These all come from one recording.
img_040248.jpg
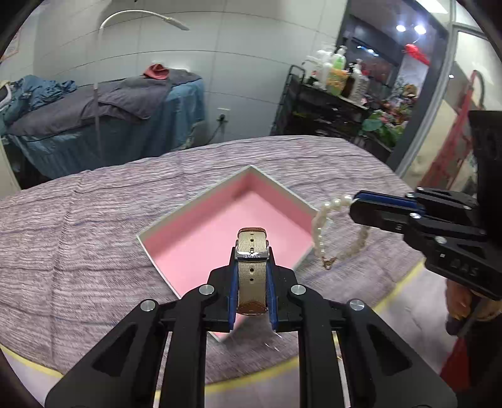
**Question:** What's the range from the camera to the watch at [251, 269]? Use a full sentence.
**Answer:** The image puts the watch at [251, 269] at a depth of 0.102 m.

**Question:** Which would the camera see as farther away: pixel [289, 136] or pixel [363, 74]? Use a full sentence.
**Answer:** Of pixel [289, 136] and pixel [363, 74], the one with the larger depth is pixel [363, 74].

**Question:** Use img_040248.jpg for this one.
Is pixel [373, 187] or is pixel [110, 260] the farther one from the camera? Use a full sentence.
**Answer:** Between pixel [110, 260] and pixel [373, 187], the one that lies farther from the camera is pixel [373, 187].

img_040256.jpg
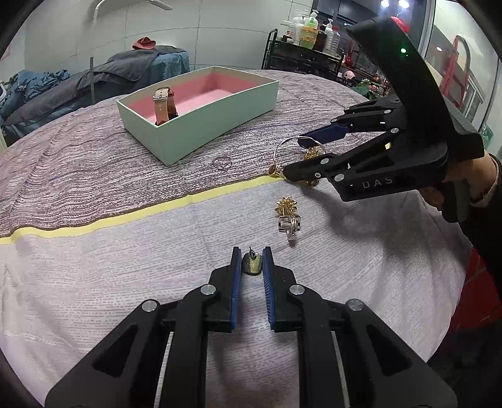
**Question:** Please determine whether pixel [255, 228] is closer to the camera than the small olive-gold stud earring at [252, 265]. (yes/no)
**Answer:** no

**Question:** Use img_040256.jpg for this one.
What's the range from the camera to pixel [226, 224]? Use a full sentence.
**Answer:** Pixel [226, 224] sits 0.146 m from the camera.

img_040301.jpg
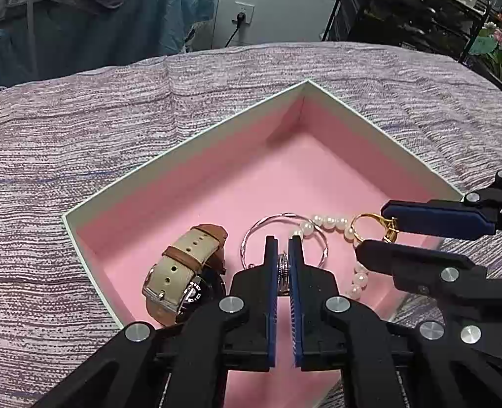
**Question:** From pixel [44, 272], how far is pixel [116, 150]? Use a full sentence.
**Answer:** The segment joining pixel [44, 272] and pixel [116, 150] has a length of 0.115 m.

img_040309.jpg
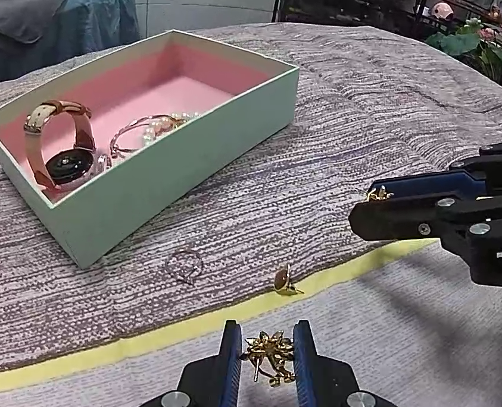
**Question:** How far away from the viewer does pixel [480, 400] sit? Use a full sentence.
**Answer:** The distance from the camera to pixel [480, 400] is 0.120 m.

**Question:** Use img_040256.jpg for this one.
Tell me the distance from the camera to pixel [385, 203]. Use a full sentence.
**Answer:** Seen from the camera, pixel [385, 203] lies at a depth of 0.162 m.

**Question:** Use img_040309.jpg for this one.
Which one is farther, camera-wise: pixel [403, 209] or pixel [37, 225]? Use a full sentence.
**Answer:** Of pixel [403, 209] and pixel [37, 225], the one with the larger depth is pixel [37, 225].

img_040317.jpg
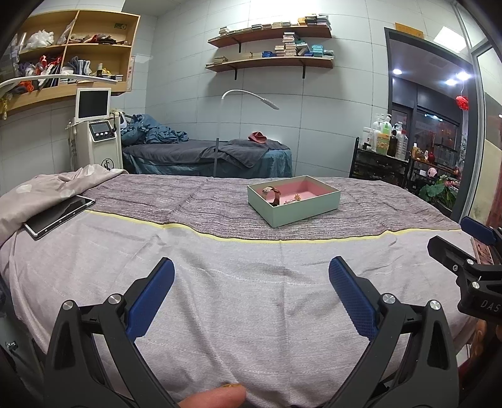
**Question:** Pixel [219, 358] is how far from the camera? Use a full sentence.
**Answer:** The depth at pixel [219, 358] is 0.146 m.

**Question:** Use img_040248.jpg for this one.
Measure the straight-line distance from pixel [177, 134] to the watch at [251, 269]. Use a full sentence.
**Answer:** Measured point to point, pixel [177, 134] and the watch at [251, 269] are 0.830 m apart.

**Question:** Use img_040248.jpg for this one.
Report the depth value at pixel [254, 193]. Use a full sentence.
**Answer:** Measured from the camera, pixel [254, 193] is 0.328 m away.

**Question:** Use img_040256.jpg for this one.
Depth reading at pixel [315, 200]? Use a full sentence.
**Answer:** The depth at pixel [315, 200] is 0.166 m.

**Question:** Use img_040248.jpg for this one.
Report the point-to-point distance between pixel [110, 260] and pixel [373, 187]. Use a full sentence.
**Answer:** The 3D distance between pixel [110, 260] and pixel [373, 187] comes to 0.556 m.

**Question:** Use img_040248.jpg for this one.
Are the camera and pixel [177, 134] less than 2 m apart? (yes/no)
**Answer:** yes

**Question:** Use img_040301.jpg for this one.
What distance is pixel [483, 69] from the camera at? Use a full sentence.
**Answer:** The distance from the camera to pixel [483, 69] comes out to 1.517 m.

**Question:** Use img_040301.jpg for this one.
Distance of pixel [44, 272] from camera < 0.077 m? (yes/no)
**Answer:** no

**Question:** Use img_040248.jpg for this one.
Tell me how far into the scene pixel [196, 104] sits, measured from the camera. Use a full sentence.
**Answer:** The distance from the camera to pixel [196, 104] is 0.887 m.

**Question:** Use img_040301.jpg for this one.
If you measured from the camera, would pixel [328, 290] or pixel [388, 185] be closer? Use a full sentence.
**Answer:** Of pixel [328, 290] and pixel [388, 185], the camera is closer to pixel [328, 290].

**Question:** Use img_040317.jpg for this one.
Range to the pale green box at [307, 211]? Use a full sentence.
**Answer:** The pale green box at [307, 211] lies at roughly 0.429 m from the camera.

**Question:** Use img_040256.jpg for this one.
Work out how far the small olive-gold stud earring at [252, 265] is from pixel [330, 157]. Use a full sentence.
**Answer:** A straight line from the small olive-gold stud earring at [252, 265] to pixel [330, 157] would be 0.100 m long.

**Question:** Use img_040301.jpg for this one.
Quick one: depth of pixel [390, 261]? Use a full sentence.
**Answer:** The depth at pixel [390, 261] is 0.123 m.

